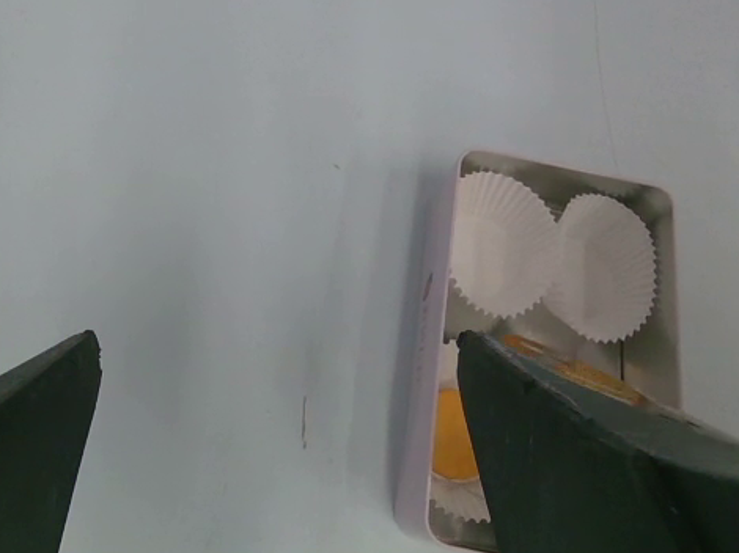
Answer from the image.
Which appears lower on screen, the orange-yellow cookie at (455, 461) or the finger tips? The orange-yellow cookie at (455, 461).
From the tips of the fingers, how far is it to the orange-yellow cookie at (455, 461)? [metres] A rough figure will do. 0.19 m.
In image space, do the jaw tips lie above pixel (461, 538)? Yes.
